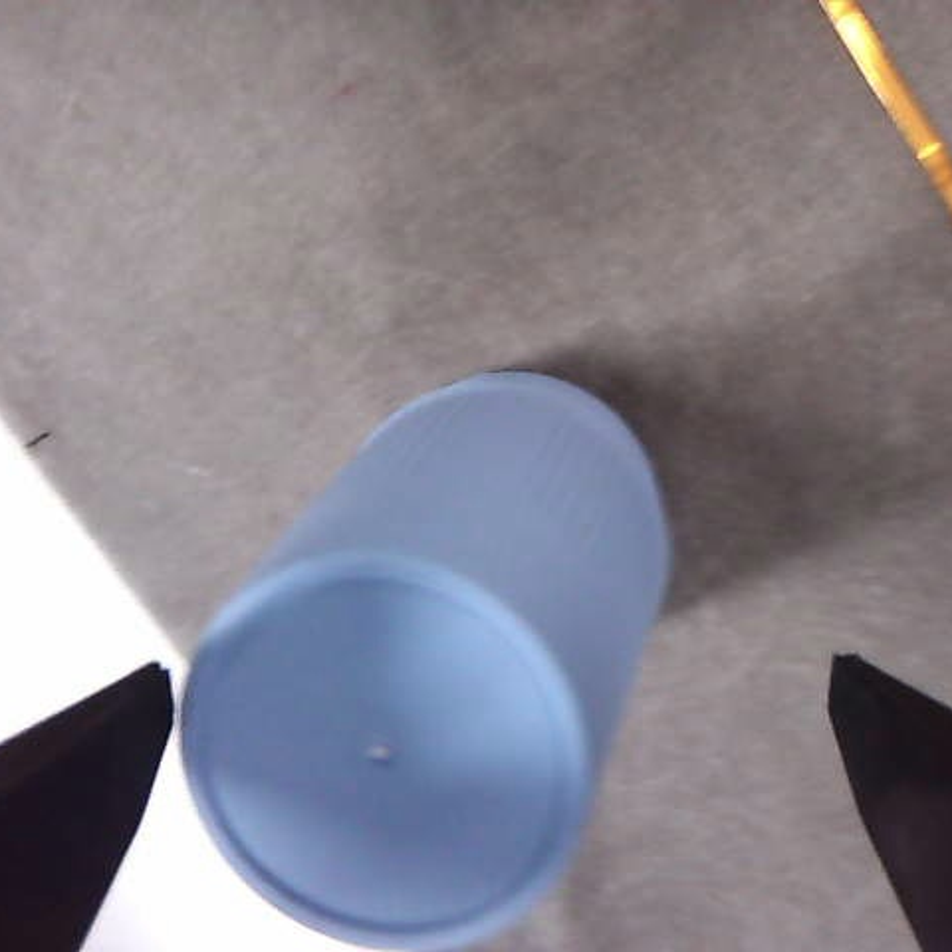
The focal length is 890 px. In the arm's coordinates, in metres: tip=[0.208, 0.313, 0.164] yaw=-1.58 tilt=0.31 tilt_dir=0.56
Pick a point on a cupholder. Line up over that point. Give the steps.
Cupholder: at (465, 536)
Going straight down, the gripper lands at: (506, 688)
Error right in the image: about -0.007 m
Error up in the image: about 0.020 m
Image right, in the arm's axes = (cos(yaw), sin(yaw)) = (cos(-1.58), sin(-1.58)) = (-0.009, -1.000)
Image up, in the arm's axes = (-sin(yaw), cos(yaw)) = (1.000, -0.009)
Move = error right * image right + error up * image up = -0.007 * (-0.009, -1.000) + 0.020 * (1.000, -0.009) = (0.020, 0.007) m
Target = tip + move = (0.208, 0.313) + (0.020, 0.007) = (0.228, 0.320) m
Distance to move = sqrt(0.020^2 + 0.007^2) = 0.021 m
Lined up to begin with (within 0.02 m)? 0.021 >= 0.02, so no
